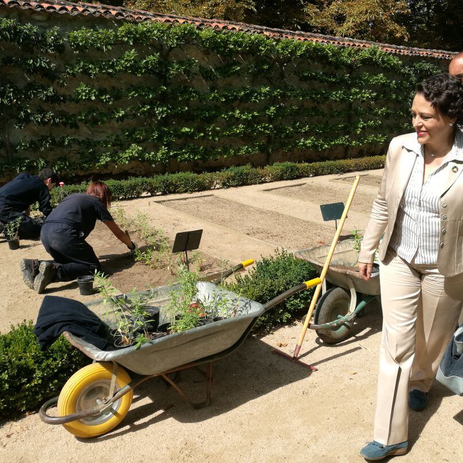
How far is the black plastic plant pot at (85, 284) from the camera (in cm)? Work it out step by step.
Endpoints: (85, 275), (85, 295)
Physical size ≈ 22.8 cm
Apparent size = 295 - 275 = 20 px
Focal length ≈ 480 px
Depth = focal length · physical size / apparent size = 480 · 22.8 / 20 = 547.2 cm
